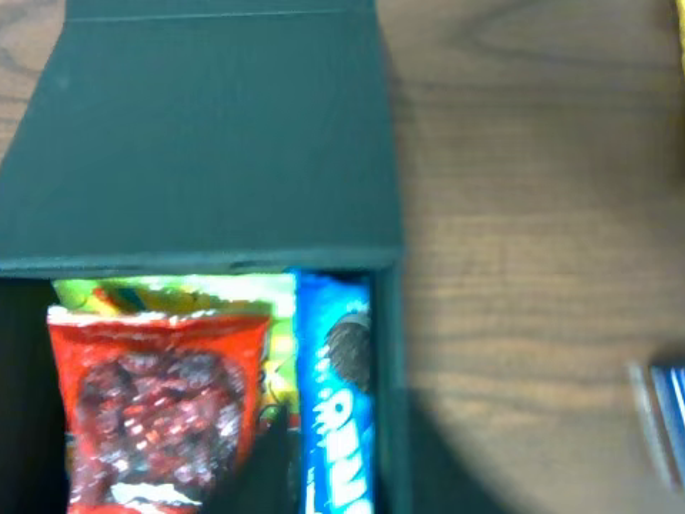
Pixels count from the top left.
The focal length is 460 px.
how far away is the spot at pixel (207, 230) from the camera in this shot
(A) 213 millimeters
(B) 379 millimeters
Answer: A
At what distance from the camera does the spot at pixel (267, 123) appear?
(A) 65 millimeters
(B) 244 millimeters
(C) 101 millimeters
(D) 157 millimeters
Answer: B
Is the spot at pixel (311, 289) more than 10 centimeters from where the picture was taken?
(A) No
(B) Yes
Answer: B
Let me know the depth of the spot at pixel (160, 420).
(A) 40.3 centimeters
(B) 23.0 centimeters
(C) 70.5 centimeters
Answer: B
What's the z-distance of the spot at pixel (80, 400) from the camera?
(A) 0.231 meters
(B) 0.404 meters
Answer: A
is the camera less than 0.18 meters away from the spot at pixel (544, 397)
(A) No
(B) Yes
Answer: A
